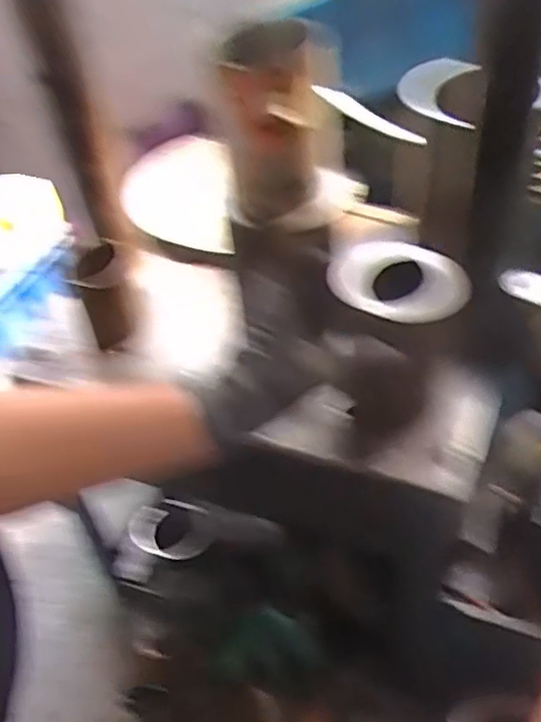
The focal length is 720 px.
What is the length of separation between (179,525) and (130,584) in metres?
0.108

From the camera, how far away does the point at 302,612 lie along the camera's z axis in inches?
33.92

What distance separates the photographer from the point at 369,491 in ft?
2.017

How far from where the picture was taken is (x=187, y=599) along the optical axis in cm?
92.5

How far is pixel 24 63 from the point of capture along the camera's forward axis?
0.868 m

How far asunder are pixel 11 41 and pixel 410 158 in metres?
0.474

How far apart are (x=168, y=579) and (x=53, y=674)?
0.675ft

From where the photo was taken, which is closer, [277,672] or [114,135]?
[277,672]

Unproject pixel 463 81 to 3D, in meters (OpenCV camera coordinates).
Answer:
(0.180, -0.258, 0.672)

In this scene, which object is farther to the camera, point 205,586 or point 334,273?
point 205,586

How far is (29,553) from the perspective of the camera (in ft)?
3.408

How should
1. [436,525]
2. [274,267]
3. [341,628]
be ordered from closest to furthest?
[436,525] → [274,267] → [341,628]

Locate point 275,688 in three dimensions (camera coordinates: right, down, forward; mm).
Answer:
(6, 389, 838)

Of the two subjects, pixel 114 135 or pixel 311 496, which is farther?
pixel 114 135

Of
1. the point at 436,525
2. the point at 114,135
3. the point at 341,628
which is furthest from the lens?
the point at 114,135

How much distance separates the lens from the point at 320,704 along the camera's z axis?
820 millimetres

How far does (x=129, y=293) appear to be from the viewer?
30.95 inches

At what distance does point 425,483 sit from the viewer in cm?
57.6

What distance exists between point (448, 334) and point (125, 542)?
2.004 feet

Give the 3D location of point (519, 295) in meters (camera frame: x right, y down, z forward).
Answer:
(0.217, -0.057, 0.622)

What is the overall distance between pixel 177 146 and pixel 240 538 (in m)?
0.556

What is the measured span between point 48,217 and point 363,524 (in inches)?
30.61

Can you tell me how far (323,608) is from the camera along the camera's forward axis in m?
0.852
